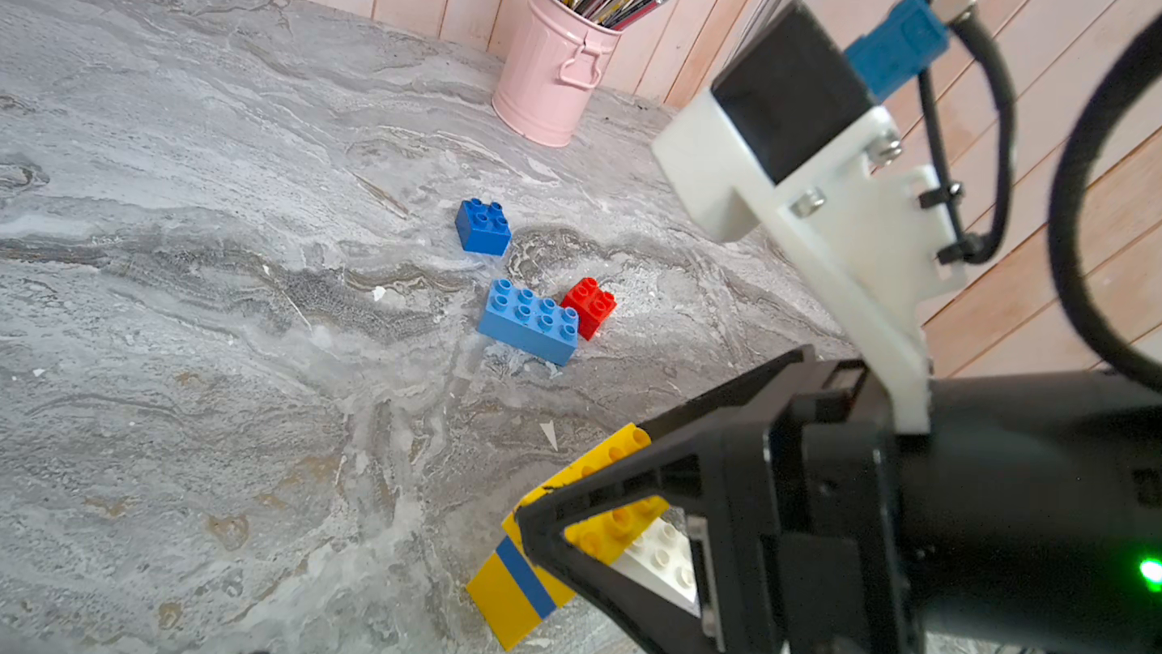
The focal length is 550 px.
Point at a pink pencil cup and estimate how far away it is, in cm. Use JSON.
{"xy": [560, 48], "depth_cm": 48.0}
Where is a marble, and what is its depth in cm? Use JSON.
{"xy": [167, 433], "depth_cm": 22.9}
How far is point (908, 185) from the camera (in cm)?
10.9
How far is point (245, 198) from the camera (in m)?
0.329
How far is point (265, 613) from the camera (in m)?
0.204
